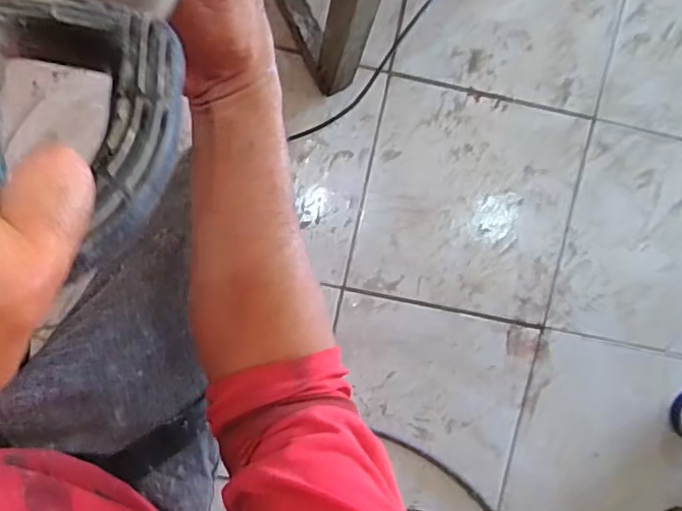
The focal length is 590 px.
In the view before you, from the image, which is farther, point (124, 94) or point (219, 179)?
point (219, 179)

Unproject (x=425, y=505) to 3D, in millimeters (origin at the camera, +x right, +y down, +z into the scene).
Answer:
(120, 369, 871)

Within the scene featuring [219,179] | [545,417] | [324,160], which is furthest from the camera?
[545,417]

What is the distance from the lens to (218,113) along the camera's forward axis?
0.362m

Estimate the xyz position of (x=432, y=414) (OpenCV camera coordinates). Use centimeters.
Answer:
(12.8, 23.7, 88.8)

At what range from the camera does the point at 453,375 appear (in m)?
0.895

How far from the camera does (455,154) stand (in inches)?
35.34

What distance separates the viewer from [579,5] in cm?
94.1

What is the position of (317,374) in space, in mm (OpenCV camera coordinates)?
(-17, 80, 392)

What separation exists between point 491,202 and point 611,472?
44.7 centimetres

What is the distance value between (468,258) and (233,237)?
574 mm

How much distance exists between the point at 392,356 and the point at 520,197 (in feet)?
0.923

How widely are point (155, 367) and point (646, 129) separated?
77.3 cm

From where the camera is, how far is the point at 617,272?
3.112 feet

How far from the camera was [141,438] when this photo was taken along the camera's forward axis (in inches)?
18.46

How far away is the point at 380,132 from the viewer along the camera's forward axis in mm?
872

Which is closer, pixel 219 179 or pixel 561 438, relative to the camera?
pixel 219 179

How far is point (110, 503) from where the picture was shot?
1.219 ft

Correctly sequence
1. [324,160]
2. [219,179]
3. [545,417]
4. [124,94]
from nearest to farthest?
[124,94] → [219,179] → [324,160] → [545,417]

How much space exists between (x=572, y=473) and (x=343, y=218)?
0.519m

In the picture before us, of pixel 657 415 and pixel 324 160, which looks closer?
pixel 324 160

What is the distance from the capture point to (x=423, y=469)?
87.6cm

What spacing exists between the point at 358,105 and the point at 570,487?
645mm
